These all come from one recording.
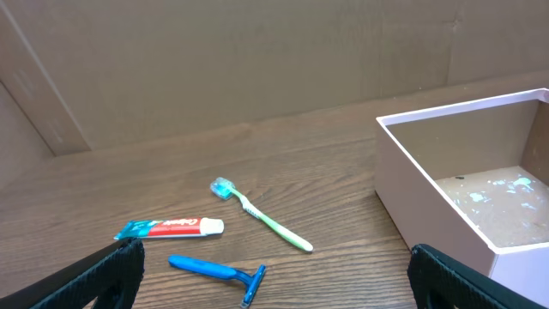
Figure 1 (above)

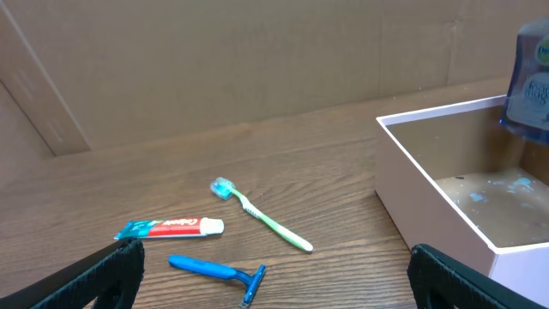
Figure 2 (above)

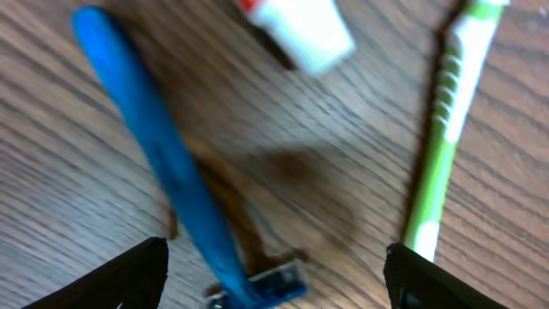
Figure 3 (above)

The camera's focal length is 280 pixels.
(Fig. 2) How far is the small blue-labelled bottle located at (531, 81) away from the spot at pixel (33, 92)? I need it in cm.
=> Approx. 78.8 cm.
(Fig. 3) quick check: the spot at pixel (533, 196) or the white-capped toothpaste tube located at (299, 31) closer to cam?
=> The white-capped toothpaste tube located at (299, 31).
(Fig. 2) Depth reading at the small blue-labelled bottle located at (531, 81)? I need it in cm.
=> Approx. 23.1 cm.
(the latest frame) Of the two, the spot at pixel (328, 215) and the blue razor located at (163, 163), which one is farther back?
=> The spot at pixel (328, 215).
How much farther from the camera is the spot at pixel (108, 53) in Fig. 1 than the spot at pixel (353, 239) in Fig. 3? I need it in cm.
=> 41.4 cm.
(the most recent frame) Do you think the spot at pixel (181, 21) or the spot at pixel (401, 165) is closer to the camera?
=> The spot at pixel (181, 21).
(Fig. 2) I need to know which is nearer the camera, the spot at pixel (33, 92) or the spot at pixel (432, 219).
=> The spot at pixel (432, 219).
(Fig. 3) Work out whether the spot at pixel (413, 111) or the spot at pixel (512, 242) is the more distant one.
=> The spot at pixel (512, 242).
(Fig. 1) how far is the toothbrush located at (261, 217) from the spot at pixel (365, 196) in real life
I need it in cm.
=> Approx. 13.5 cm.
